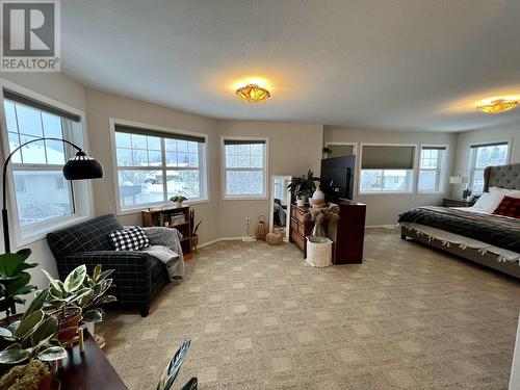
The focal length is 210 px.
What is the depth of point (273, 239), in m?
4.105
